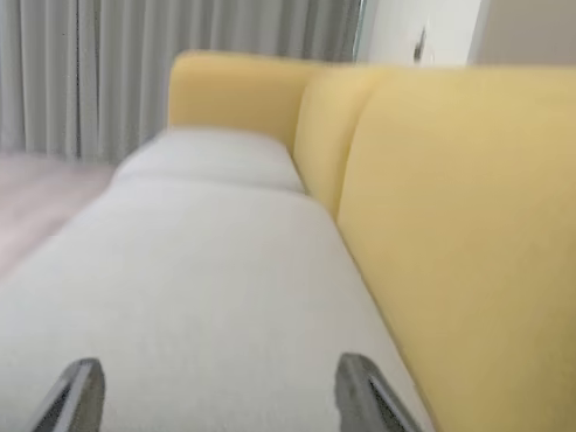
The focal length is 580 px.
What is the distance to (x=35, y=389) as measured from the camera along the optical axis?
0.490m

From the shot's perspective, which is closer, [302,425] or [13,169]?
[302,425]

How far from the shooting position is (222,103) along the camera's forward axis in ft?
8.815

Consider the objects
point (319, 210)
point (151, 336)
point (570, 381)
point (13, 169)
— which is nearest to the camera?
point (570, 381)

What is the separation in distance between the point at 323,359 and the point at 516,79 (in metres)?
0.433

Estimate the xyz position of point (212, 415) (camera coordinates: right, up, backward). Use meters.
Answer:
(-0.068, -0.180, -0.501)

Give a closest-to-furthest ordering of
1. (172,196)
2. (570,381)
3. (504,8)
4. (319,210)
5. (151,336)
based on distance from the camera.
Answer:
(570,381) → (151,336) → (172,196) → (319,210) → (504,8)

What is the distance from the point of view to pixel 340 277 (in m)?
0.915

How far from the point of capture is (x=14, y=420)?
0.464 metres

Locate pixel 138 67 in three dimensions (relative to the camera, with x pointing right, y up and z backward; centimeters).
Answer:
(-86.5, 84.7, -344.1)

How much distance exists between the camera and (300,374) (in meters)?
0.577

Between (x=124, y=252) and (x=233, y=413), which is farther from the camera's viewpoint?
(x=124, y=252)

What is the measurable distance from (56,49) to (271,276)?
9.993ft

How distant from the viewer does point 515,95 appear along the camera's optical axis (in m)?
0.726

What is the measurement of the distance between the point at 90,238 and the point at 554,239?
65.8cm

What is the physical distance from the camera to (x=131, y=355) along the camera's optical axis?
1.820 ft

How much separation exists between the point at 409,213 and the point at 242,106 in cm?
187.7

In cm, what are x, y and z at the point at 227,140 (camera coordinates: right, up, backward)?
(-23.4, 27.8, -225.4)

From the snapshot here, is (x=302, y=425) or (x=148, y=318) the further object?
(x=148, y=318)

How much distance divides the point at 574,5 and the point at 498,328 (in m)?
0.887

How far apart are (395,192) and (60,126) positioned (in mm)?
2938

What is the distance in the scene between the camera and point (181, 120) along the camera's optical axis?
273.5 cm

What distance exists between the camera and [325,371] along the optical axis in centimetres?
59.4
